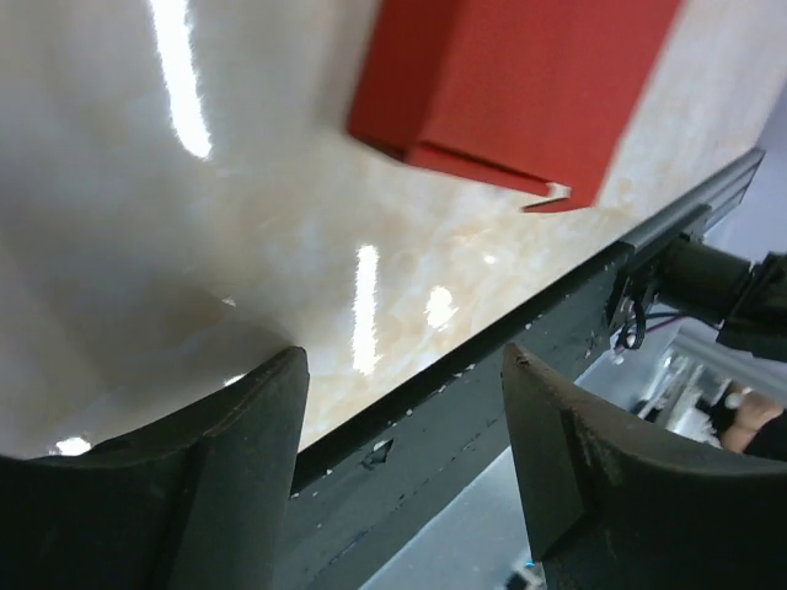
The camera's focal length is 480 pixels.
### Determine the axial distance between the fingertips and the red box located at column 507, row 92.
1.4 in

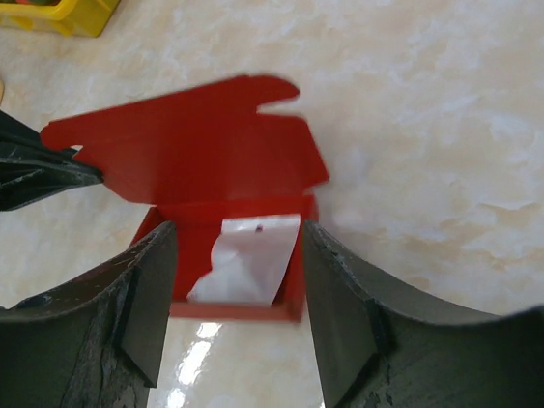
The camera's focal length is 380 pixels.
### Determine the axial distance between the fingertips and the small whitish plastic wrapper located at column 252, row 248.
2.2 in

